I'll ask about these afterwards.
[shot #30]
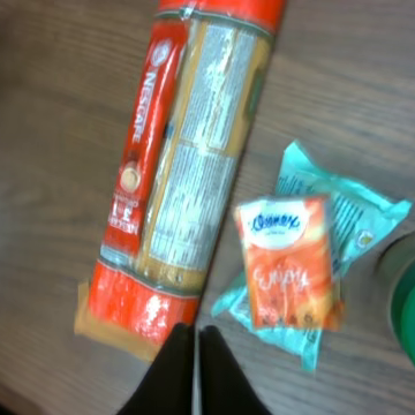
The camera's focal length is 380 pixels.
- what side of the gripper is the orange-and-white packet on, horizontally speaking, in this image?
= right
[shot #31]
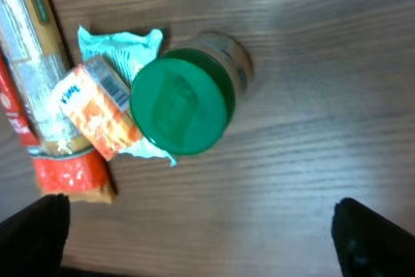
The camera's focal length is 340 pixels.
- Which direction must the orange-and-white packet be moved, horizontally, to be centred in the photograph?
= right
